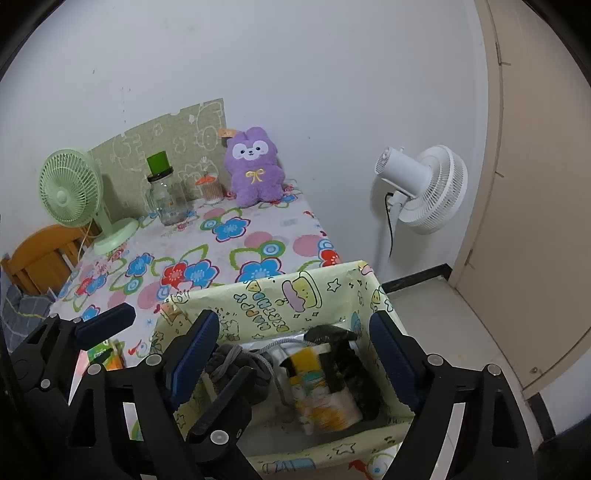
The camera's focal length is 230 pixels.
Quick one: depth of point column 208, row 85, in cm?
Close to 46.4 centimetres.
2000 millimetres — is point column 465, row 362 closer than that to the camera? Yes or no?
yes
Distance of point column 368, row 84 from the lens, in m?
0.532 metres.
